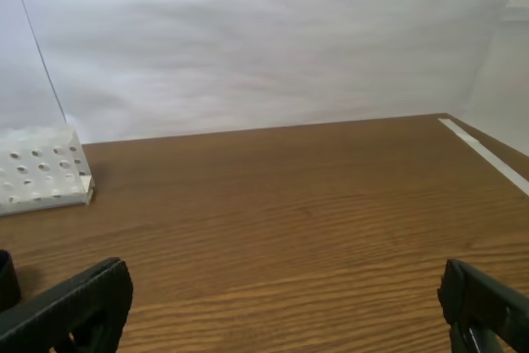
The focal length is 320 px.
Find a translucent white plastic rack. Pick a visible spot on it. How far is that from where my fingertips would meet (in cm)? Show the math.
Where the fingertips would meet: at (287, 274), depth: about 9.8 cm
Translucent white plastic rack: at (32, 176), depth: about 38.7 cm
Ahead = object depth - fingertip depth = 38.7 - 9.8 = 28.9 cm
Right of the fingertips: about -31.0 cm
Down from the fingertips: about -3.4 cm
Straight-line distance = sqrt(ahead^2 + right^2 + down^2) = sqrt(28.9^2 + (-31.0)^2 + (-3.4)^2) = 42.5 cm
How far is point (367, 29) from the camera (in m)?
0.60
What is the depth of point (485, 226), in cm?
39.5
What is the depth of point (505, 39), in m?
0.66
